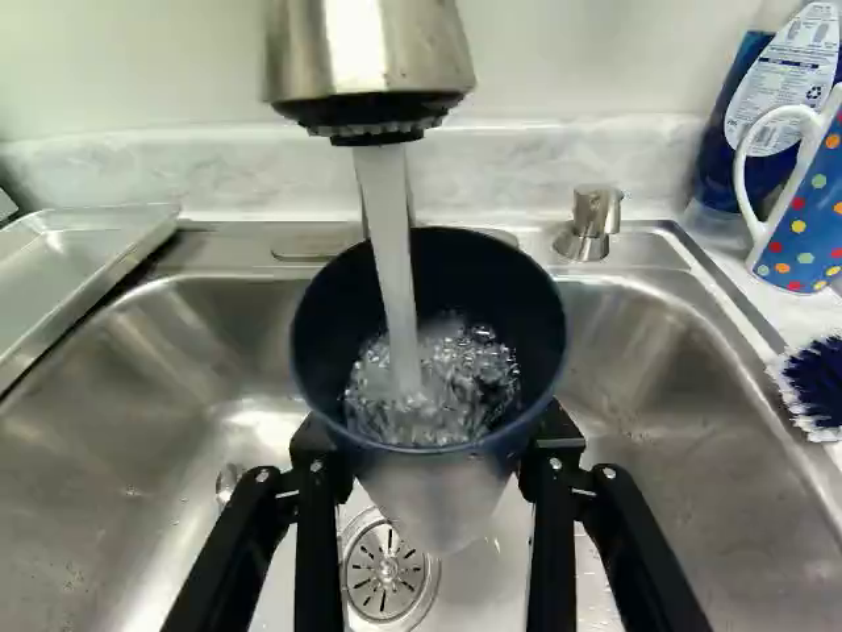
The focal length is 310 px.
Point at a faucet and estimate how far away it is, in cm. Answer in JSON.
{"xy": [583, 242], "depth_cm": 30.4}
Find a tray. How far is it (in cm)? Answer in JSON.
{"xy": [76, 246], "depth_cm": 36.3}
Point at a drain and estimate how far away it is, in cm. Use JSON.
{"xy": [390, 579], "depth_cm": 31.8}
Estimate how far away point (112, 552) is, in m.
0.286
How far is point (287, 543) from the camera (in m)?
0.337
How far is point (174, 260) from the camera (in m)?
0.337
